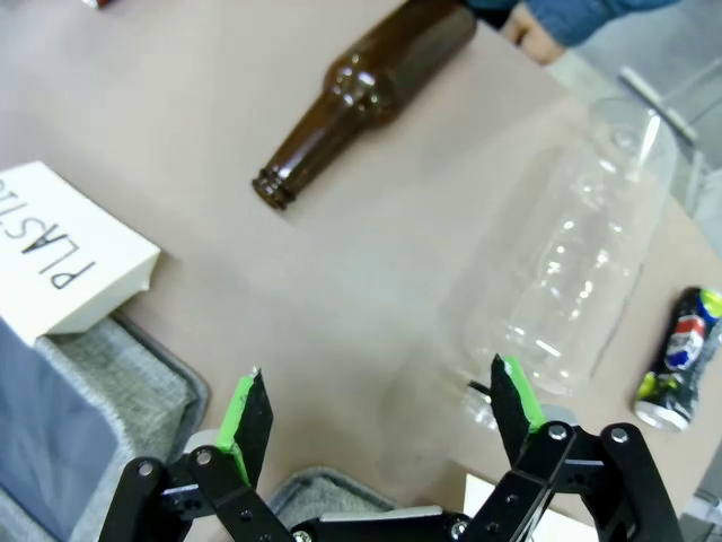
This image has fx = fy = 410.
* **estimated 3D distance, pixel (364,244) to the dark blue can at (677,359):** 25 cm
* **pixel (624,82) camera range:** 134 cm
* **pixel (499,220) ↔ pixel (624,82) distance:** 165 cm
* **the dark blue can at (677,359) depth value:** 24 cm
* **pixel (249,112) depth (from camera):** 26 cm
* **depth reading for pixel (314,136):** 22 cm
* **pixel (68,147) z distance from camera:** 24 cm
